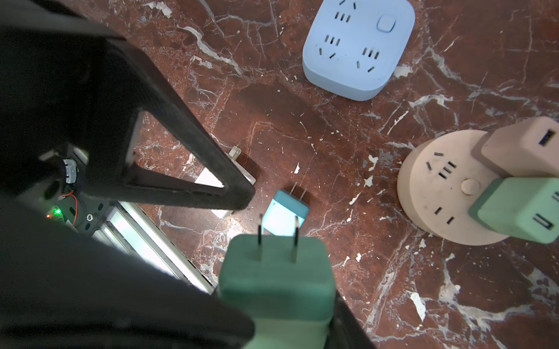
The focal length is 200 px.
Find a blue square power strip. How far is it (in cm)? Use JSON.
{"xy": [360, 45], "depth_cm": 20.5}
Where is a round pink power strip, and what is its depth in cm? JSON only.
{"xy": [441, 187], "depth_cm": 18.6}
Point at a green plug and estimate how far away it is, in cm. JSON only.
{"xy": [277, 272], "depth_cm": 6.7}
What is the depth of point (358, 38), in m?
0.205
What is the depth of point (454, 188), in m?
0.184
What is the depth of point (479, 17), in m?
0.212
